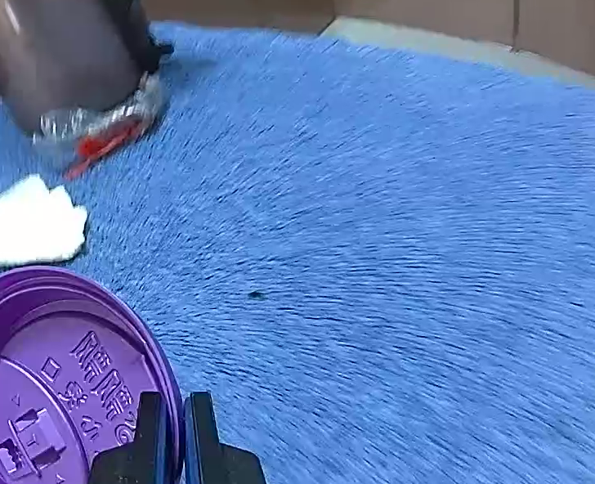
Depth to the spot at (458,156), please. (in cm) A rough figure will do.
Approximately 29 centimeters.

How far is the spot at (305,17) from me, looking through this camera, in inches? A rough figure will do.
Approximately 42 inches.

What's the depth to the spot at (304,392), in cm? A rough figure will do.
Approximately 21 centimeters.

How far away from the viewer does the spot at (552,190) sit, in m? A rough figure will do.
Approximately 0.26 meters.

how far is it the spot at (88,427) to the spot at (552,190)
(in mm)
Approximately 262 millimeters.

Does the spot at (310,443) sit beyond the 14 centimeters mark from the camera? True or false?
True.

